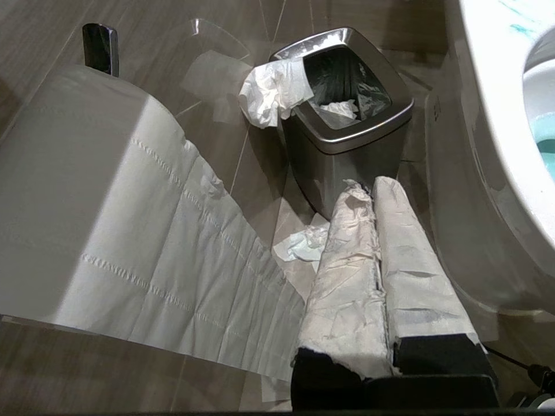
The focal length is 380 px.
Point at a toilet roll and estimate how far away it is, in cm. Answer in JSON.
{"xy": [117, 252], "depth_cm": 15.0}
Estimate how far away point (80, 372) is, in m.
0.271
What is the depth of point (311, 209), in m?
0.812
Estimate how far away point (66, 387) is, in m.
0.259
